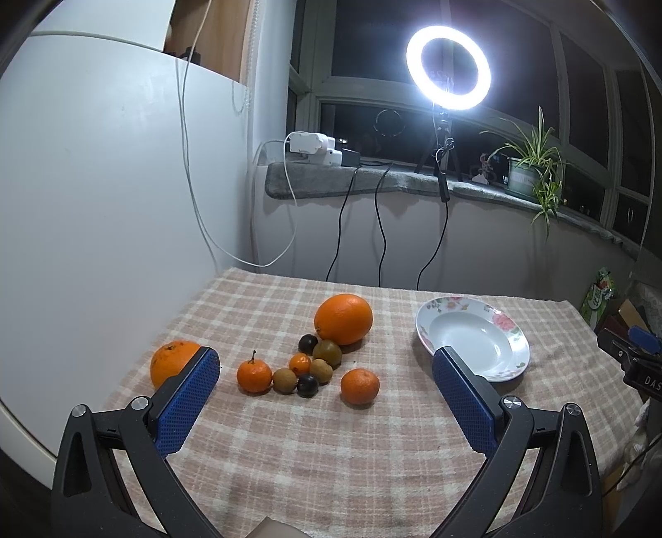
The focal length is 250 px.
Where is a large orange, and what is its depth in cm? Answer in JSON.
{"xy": [343, 318], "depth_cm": 30.0}
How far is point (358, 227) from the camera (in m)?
0.601
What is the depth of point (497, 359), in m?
0.279
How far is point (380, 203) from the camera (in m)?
0.568
